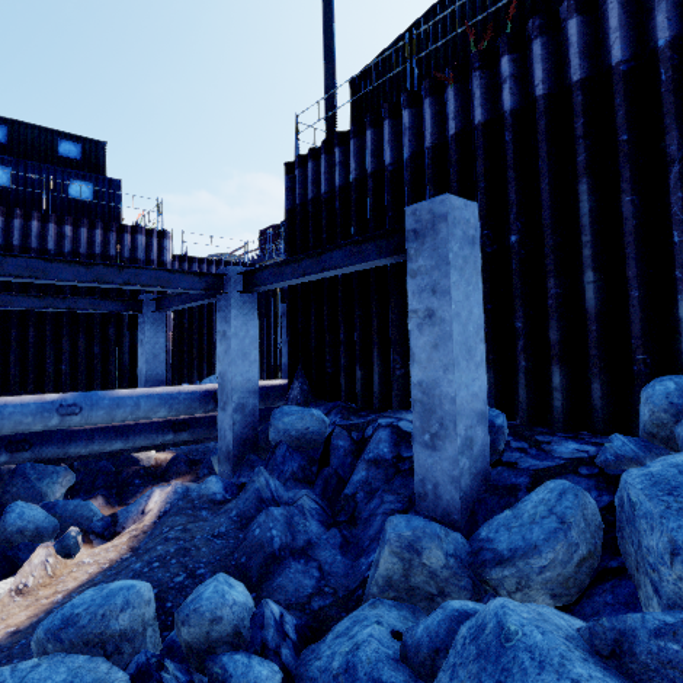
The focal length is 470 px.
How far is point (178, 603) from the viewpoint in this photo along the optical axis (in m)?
4.77

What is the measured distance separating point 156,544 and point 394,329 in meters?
5.37

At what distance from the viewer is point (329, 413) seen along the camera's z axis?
9538 millimetres

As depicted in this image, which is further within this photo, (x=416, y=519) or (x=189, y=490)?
(x=189, y=490)

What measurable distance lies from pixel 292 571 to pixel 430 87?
8.07 meters

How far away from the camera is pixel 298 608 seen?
4.62m

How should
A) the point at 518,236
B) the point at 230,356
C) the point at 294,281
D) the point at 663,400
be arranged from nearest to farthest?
the point at 663,400 < the point at 518,236 < the point at 294,281 < the point at 230,356

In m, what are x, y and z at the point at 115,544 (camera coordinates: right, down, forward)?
(-3.50, 3.10, 7.10)

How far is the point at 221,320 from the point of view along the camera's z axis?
9173 mm

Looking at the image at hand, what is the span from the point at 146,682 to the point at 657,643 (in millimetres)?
3031

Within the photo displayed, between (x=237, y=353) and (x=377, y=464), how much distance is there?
3698mm

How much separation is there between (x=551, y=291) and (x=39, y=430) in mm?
9207

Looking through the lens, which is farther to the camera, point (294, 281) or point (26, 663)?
point (294, 281)

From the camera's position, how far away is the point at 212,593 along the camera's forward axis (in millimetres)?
3789

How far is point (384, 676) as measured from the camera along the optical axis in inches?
123

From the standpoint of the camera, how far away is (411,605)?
4155mm

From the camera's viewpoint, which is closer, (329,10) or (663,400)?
(663,400)

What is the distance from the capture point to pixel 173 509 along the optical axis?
23.7 ft

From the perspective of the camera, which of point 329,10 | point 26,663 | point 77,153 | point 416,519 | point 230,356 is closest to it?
point 26,663

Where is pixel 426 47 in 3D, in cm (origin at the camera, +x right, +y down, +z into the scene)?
(186, -657, 1017)

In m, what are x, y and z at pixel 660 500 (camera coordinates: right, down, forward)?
(2.14, 1.06, 3.37)

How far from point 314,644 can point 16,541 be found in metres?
6.11

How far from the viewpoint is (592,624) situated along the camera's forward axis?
254 centimetres
